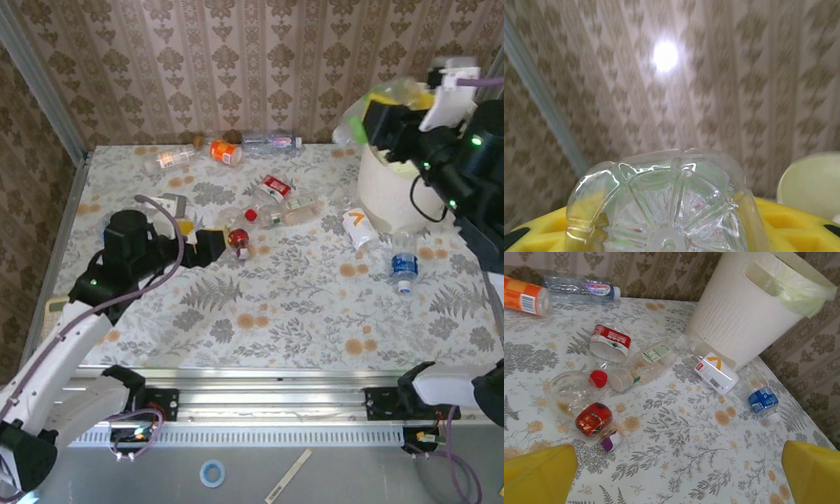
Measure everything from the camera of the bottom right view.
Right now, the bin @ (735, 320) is 0.432 metres from the gripper tips.
